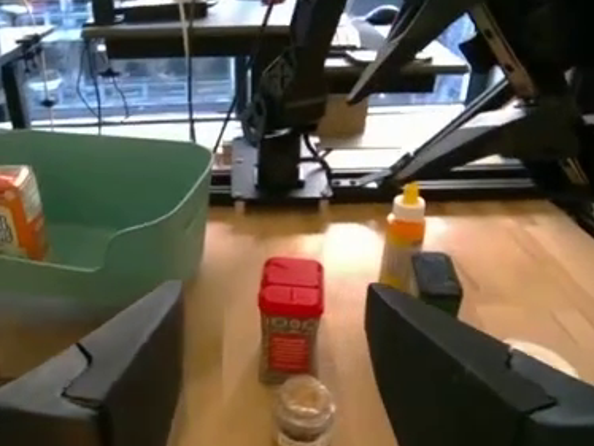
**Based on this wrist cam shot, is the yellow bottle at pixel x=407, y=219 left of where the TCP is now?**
No

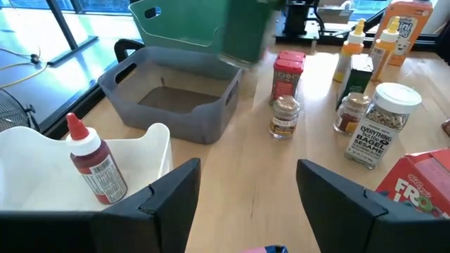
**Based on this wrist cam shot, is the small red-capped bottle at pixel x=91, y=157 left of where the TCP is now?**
Yes

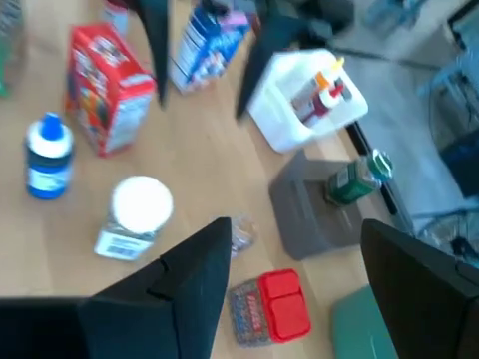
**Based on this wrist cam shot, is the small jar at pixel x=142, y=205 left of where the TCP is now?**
Yes

